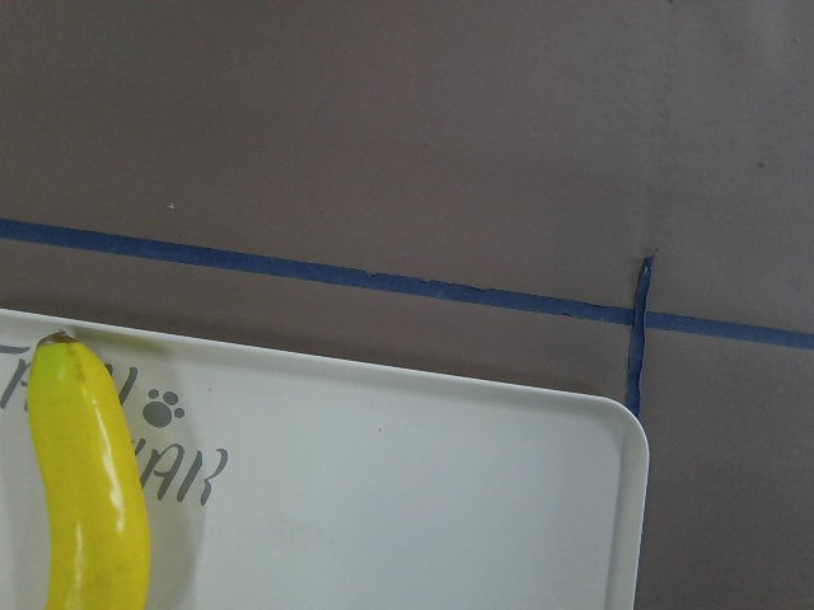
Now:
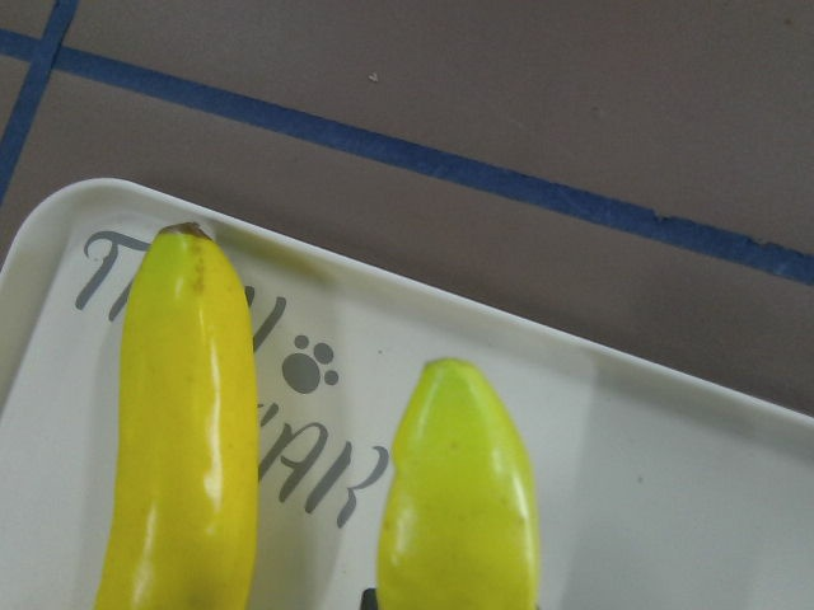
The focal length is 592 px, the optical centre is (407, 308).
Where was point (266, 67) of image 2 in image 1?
[88, 206]
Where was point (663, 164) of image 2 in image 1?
[366, 242]
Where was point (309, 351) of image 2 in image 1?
[160, 398]
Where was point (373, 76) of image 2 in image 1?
[170, 205]
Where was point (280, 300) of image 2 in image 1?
[132, 369]
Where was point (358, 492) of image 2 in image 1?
[211, 480]
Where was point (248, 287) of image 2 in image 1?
[107, 364]
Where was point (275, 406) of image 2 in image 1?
[143, 439]
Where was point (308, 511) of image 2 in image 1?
[179, 500]
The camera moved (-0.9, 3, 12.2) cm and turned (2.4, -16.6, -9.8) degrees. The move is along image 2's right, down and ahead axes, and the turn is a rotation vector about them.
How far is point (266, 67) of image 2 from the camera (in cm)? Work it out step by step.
Same point in image 1: (88, 206)
Lens distortion: small
With the camera's turn undone = (88, 206) rotated by (-2.4, 16.6, 9.8) degrees = (302, 207)
Shift in y = 207 - 67 = 140 px
Pixels from centre = 207 - 308 = -101 px
Depth = (focal length * move down - pixels from centre * move ahead) / shift = (592 * 3 - (-101) * 12.2) / 140 = (1776 - (-1232.2)) / 140 = 3008.2 / 140 = 21.5 cm
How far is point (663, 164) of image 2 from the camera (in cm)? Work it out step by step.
Same point in image 1: (366, 242)
Lens distortion: small
With the camera's turn undone = (366, 242) rotated by (-2.4, 16.6, 9.8) degrees = (549, 275)
Shift in x = 549 - 663 = -114 px
Pixels from centre = 549 - 407 = 142 px
Depth = (focal length * move right - pixels from centre * move ahead) / shift = (592 * (-0.9) - 142 * 12.2) / (-114) = (-532.8 - 1732.4) / (-114) = -2265.2 / (-114) = 19.9 cm
